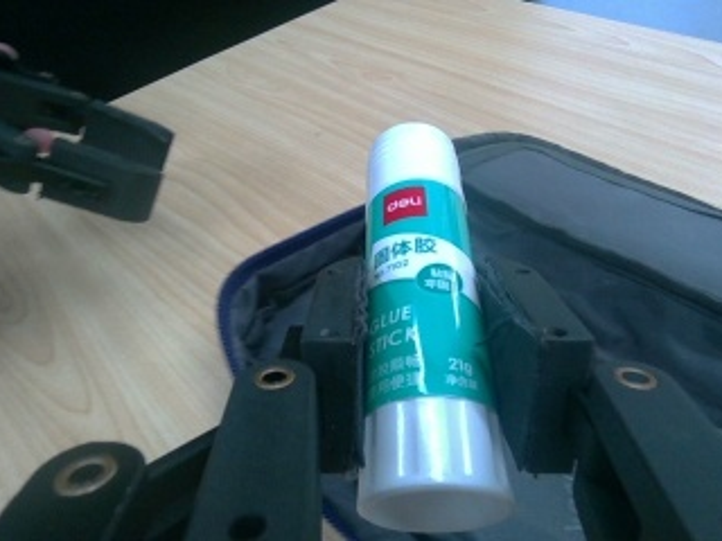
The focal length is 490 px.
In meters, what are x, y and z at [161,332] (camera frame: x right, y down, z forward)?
(-0.095, 0.030, 0.239)

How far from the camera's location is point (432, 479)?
0.216ft

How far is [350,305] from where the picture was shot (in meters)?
0.079

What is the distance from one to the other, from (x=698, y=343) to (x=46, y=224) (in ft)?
1.138

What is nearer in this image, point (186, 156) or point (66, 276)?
point (66, 276)

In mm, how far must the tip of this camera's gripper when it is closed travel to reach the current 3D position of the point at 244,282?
105

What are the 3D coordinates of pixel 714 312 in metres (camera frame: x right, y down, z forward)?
(0.124, 0.015, 0.166)

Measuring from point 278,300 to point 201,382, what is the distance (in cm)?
4.8

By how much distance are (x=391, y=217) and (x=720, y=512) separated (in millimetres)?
74

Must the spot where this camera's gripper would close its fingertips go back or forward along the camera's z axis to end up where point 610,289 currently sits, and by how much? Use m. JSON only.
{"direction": "forward", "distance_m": 0.081}

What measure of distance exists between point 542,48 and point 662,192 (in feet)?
0.695

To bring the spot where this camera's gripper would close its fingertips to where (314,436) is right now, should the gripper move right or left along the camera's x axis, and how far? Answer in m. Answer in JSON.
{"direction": "left", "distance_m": 0.019}

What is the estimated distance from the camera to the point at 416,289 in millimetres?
87

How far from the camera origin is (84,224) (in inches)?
11.93

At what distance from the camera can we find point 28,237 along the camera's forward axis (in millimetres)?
300

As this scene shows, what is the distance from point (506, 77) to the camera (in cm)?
37.4

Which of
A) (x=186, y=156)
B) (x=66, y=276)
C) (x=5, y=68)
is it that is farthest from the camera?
(x=186, y=156)

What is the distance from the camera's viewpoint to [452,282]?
89mm

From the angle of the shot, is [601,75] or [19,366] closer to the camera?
[19,366]

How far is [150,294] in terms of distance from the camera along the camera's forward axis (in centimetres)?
25.7

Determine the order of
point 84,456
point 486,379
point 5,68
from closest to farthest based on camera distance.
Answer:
1. point 84,456
2. point 486,379
3. point 5,68

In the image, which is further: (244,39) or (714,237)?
(244,39)

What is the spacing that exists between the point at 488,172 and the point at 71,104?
20.5 centimetres

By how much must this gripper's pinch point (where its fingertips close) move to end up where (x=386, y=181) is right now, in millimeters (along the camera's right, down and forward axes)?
(-7, -28, 8)

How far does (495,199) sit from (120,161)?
0.159 metres

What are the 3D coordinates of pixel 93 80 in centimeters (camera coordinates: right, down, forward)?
(-25.4, -18.2, 47.5)

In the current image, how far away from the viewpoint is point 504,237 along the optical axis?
223 mm
